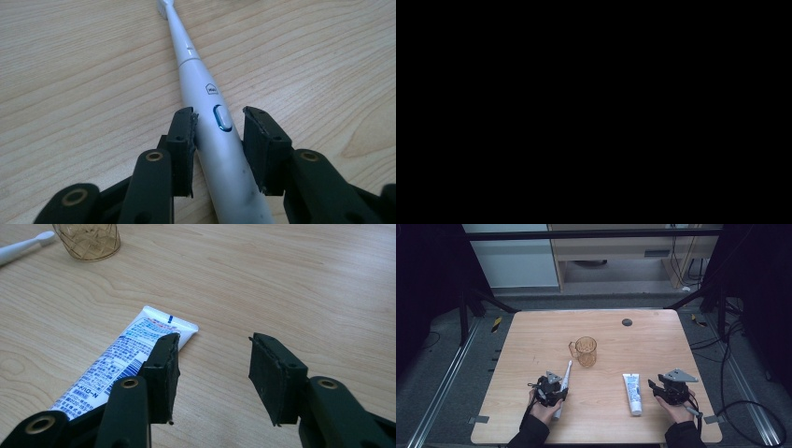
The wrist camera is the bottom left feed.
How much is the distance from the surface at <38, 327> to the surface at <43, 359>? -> Around 0.043 meters.
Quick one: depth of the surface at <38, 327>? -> Around 0.200 meters.
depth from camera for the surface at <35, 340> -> Around 0.190 meters.
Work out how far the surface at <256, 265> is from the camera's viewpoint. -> Around 0.263 meters.
